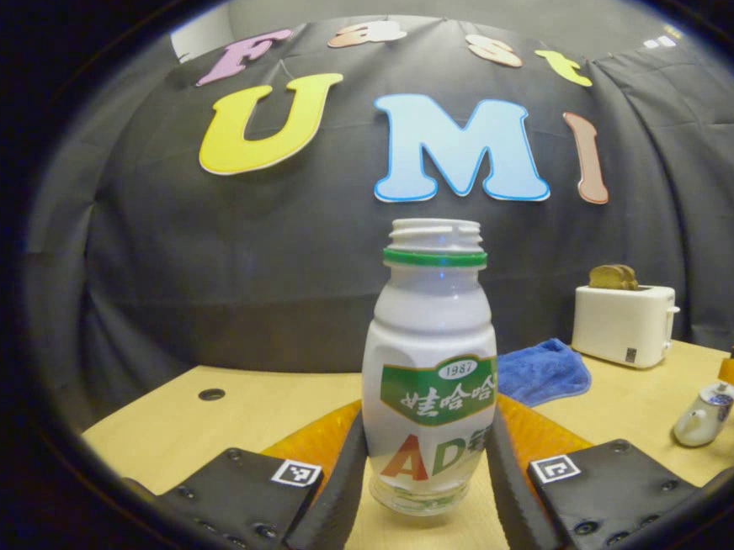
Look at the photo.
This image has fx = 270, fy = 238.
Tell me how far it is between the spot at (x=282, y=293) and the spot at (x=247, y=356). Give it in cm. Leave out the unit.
21.7
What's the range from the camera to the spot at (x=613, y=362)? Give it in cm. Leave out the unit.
37.5
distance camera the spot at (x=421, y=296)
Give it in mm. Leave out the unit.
88
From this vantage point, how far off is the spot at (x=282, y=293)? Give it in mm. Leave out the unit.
569
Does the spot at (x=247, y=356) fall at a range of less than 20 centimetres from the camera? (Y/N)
N
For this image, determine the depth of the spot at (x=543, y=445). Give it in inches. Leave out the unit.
2.6
